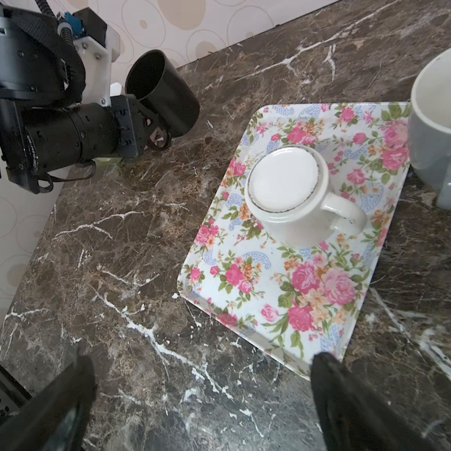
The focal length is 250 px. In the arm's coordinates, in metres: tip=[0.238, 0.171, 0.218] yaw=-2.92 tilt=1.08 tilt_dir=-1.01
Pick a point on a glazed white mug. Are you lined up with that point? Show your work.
Glazed white mug: at (285, 191)
Going straight down, the gripper lands at: (314, 372)
Offset right in the image ~ 0.021 m, ignoring height (the point only appears left of the landing spot because of the viewpoint)
Offset up in the image ~ 0.140 m
Image right, in the arm's axes = (cos(yaw), sin(yaw)) = (cos(-2.92), sin(-2.92)) = (-0.976, -0.220)
Image up, in the arm's axes = (-sin(yaw), cos(yaw)) = (0.220, -0.976)
Move = offset right * image right + offset up * image up = 0.021 * (-0.976, -0.220) + 0.140 * (0.220, -0.976) = (0.010, -0.141) m
Target = tip + move = (0.238, 0.171) + (0.010, -0.141) = (0.248, 0.030) m
Distance to move = sqrt(0.010**2 + (-0.141)**2) = 0.141 m
Lined up (within 0.02 m)? 0.141 >= 0.02, so no
